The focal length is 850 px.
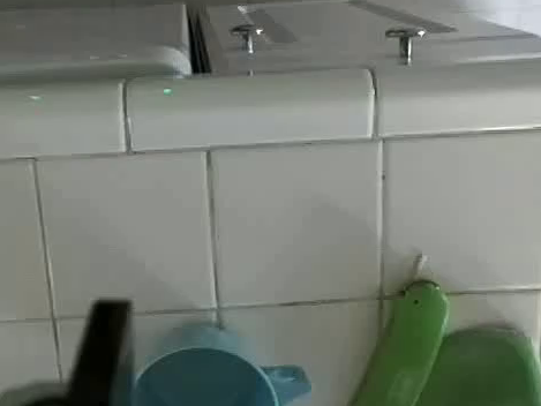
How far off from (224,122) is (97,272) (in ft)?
0.433

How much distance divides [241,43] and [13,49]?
7.89 inches

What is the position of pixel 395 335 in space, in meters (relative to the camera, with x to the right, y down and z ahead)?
(0.083, 0.089, 0.574)

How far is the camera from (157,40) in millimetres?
656

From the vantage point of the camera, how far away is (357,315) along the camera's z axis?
1.914 feet

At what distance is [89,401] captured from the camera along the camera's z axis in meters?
0.120

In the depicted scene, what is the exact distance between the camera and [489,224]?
1.880 feet

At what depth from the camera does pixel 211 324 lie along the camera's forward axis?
0.576m

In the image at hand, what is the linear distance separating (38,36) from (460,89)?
37.6cm

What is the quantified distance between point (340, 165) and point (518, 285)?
151 millimetres

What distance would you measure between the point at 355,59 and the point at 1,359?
0.318 meters

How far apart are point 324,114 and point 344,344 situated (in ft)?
0.531

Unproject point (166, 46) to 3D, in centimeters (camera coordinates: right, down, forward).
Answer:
(-7.4, -11.0, 59.9)

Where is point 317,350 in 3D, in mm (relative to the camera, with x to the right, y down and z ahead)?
(32, 103, 589)

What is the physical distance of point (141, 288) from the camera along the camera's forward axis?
1.852 ft

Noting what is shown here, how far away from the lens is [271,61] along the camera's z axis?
611 mm

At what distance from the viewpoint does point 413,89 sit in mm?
542

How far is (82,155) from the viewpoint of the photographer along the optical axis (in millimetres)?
536
